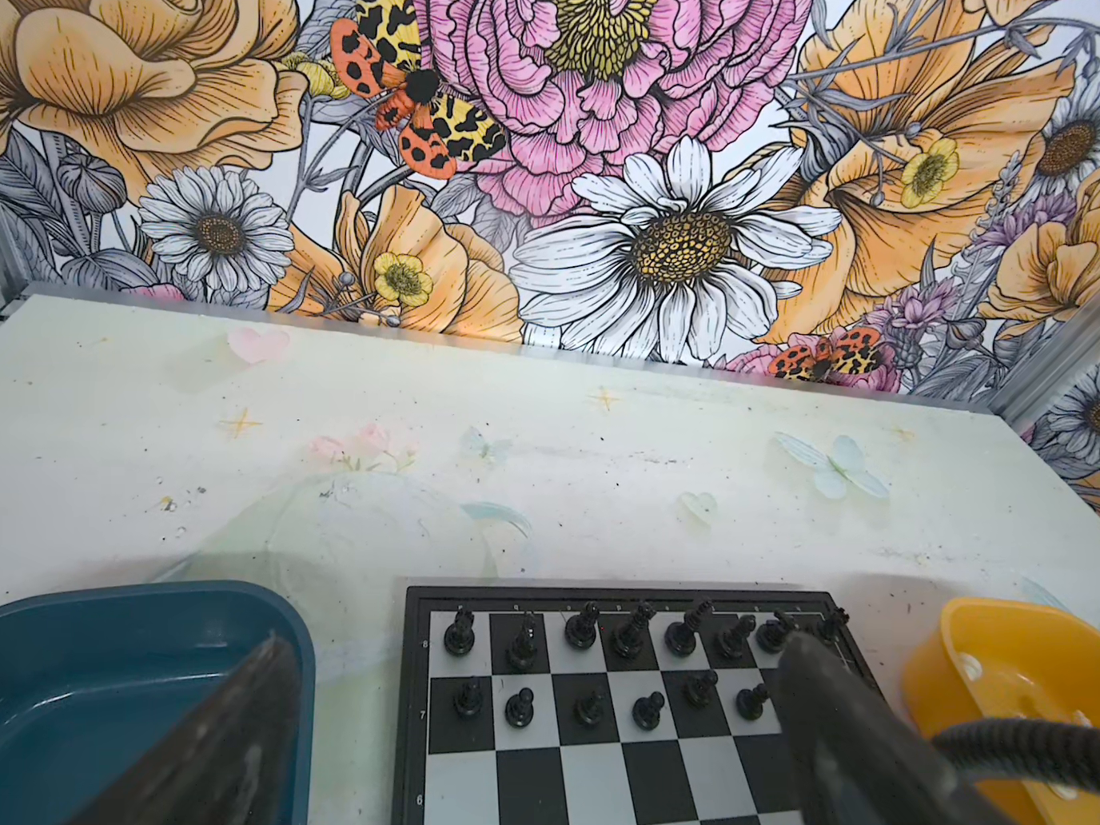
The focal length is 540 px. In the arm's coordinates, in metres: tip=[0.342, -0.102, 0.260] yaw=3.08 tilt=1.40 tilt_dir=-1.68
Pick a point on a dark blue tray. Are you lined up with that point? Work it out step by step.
Dark blue tray: at (41, 625)
Spot straight below the gripper: below the picture
Gap right in the picture ≈ -0.188 m
Gap up in the picture ≈ 0.092 m
Picture right, in the arm's axes = (cos(yaw), sin(yaw)) = (cos(3.08), sin(3.08)) = (-0.998, 0.062)
Picture up, in the arm's axes = (-sin(yaw), cos(yaw)) = (-0.062, -0.998)
Move = gap right × picture right + gap up × picture up = -0.188 × (-0.998, 0.062) + 0.092 × (-0.062, -0.998) = (0.182, -0.103) m
Goal = tip + move = (0.342, -0.102) + (0.182, -0.103) = (0.524, -0.205) m
Length of the move = √(0.182² + (-0.103)²) = 0.209 m
Lined up (within 0.02 m)? 0.209 ≥ 0.02, so no
